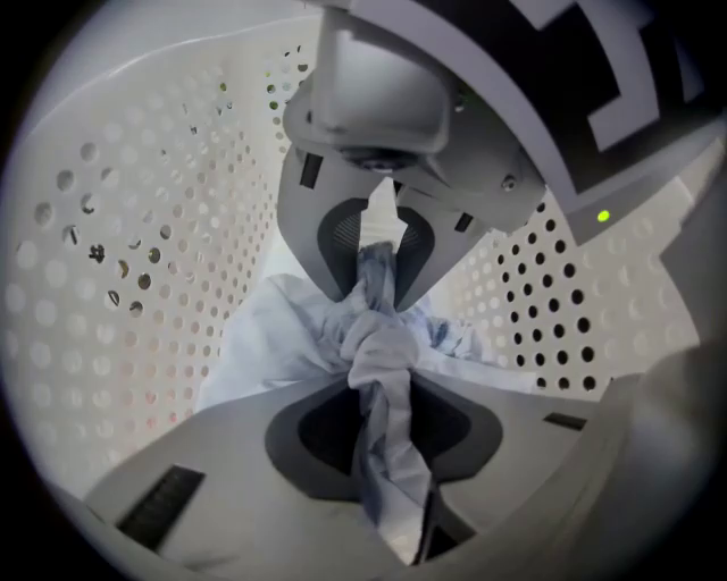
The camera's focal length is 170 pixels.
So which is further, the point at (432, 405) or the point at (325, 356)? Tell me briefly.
The farther one is the point at (325, 356).
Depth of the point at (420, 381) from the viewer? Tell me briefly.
Estimated at 88 mm.
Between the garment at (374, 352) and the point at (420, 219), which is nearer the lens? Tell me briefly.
The point at (420, 219), by the look of it.
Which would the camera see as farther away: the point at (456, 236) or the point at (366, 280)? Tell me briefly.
I'd go with the point at (366, 280).
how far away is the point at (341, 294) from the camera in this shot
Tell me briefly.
I'd estimate 112 mm.
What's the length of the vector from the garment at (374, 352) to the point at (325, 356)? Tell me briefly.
I get 38 mm.
